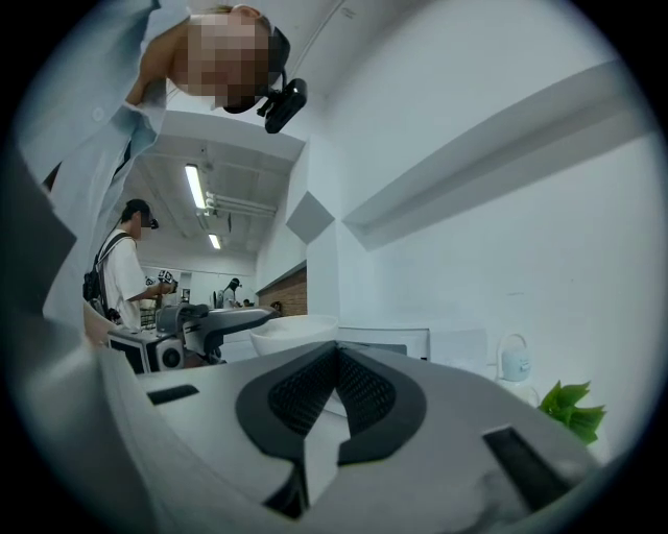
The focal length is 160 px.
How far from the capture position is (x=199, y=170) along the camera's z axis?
1757 millimetres

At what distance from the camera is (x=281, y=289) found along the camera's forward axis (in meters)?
2.354

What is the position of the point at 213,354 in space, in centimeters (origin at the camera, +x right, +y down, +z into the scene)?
(-14.7, 10.8, 14.6)

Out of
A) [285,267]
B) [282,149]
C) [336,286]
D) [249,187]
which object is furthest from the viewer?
[249,187]

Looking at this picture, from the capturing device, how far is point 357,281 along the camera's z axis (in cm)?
73.3

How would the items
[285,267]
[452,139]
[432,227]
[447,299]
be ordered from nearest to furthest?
[452,139]
[447,299]
[432,227]
[285,267]

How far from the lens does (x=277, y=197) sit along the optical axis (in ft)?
9.323

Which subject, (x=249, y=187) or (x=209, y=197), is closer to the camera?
(x=209, y=197)

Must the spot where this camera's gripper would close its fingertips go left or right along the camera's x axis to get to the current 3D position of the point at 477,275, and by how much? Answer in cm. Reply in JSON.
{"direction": "right", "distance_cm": 44.0}

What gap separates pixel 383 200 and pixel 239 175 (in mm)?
2717

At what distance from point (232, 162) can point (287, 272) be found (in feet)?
6.501

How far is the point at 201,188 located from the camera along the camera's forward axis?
1.940m

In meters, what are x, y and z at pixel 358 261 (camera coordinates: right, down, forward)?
(0.113, -0.016, 0.765)

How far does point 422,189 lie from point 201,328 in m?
0.731

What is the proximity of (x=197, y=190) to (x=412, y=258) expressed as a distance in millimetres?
3045

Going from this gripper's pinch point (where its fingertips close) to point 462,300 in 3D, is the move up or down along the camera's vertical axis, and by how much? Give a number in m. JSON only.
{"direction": "down", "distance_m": 0.063}

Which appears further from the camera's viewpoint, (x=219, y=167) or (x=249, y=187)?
(x=249, y=187)

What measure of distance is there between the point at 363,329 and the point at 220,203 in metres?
3.136

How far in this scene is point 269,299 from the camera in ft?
10.083

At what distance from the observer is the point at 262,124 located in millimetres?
751

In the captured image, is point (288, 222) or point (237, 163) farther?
point (237, 163)

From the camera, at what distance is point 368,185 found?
2.010ft

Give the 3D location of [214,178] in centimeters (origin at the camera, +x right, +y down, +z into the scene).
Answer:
(-212.5, -150.9, 216.3)

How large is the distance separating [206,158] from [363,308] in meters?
2.908

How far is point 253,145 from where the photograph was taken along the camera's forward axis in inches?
34.61

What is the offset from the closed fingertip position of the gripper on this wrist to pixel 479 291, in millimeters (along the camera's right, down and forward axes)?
(441, 29, 267)

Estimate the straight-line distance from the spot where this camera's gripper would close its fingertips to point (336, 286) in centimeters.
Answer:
59.3
